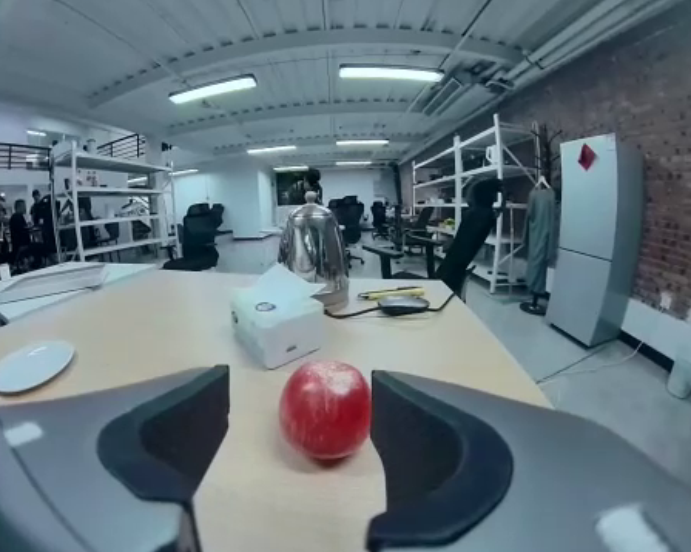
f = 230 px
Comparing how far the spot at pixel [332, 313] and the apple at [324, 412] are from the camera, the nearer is the apple at [324, 412].
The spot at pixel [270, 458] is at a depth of 17 cm.
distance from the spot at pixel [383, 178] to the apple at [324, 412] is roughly 539 cm
